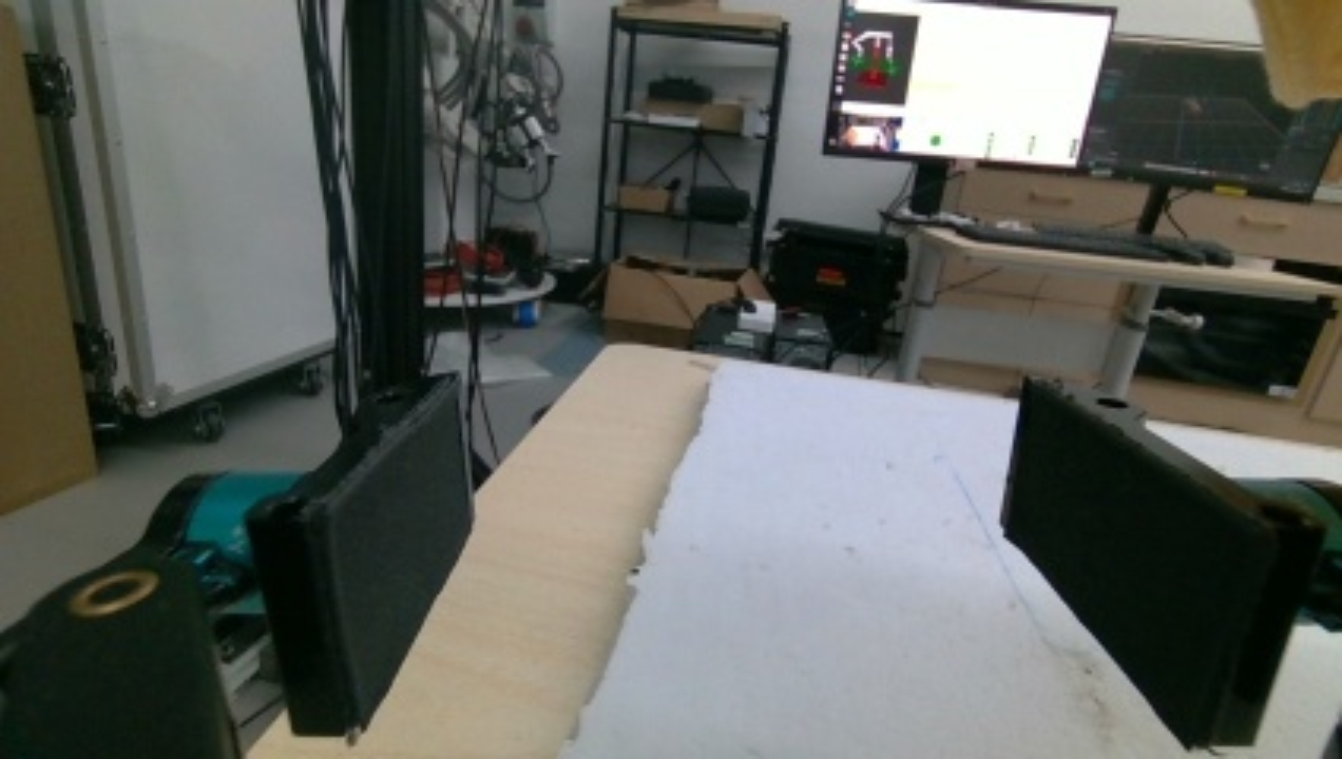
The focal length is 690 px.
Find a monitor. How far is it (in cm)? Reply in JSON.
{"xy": [1191, 131], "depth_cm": 168.0}
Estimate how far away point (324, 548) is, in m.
0.06
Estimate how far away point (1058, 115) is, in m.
1.65
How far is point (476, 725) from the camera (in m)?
0.20
